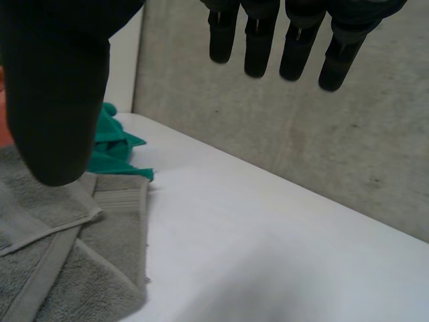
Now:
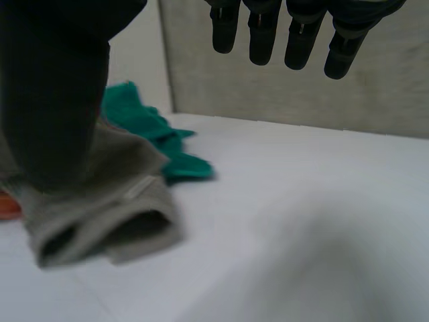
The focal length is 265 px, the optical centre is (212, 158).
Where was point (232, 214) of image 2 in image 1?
[153, 232]
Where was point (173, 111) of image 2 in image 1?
[132, 111]
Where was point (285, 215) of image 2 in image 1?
[195, 242]
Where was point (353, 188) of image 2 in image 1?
[256, 230]
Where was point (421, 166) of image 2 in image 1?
[312, 222]
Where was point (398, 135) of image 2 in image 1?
[310, 189]
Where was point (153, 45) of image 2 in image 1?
[128, 44]
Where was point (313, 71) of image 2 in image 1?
[260, 117]
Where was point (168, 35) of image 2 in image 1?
[145, 39]
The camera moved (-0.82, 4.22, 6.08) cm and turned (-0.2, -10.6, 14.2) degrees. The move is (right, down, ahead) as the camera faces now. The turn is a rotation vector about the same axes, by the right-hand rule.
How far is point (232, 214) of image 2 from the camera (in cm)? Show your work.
Same point in image 1: (153, 232)
Lens distortion: small
With the camera's turn undone = (153, 232) rotated by (0.2, 10.6, -14.2) degrees = (222, 236)
Parallax in y = 236 − 214 = 22 px
Pixels from centre = 236 − 158 = 78 px
Depth = (focal length × move down − pixels from centre × move ahead) / parallax = (265 × 4.22 − 78 × 6.08) / 22 = (1118.3 − 474.24) / 22 = 644.06 / 22 = 29.3 cm
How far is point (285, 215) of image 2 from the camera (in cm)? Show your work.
Same point in image 1: (195, 242)
Lens distortion: small
With the camera's turn undone = (195, 242) rotated by (0.2, 10.6, -14.2) degrees = (265, 238)
Parallax in y = 238 − 215 = 23 px
Pixels from centre = 238 − 158 = 80 px
Depth = (focal length × move down − pixels from centre × move ahead) / parallax = (265 × 4.22 − 80 × 6.08) / 23 = (1118.3 − 486.4) / 23 = 631.9 / 23 = 27.5 cm
